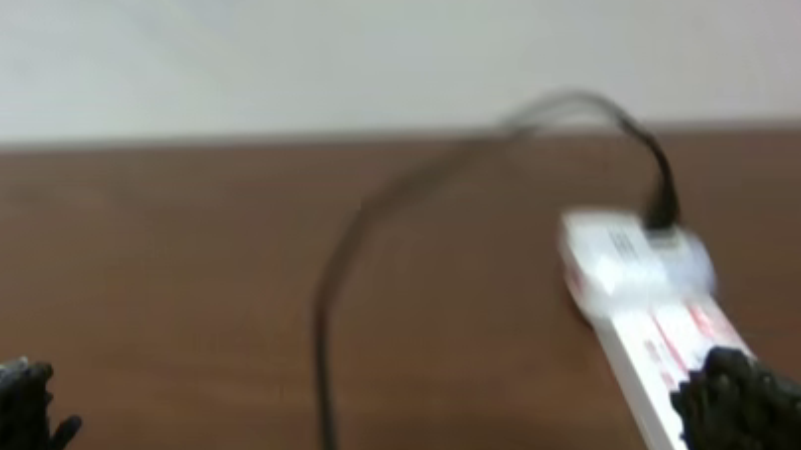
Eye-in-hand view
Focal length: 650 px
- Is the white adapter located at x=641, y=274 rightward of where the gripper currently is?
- Yes
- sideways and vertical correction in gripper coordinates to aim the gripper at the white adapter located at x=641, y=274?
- 5.7 in to the right, 4.3 in down
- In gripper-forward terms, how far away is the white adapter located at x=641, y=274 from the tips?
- 8.2 in
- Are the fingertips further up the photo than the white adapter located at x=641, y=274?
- No
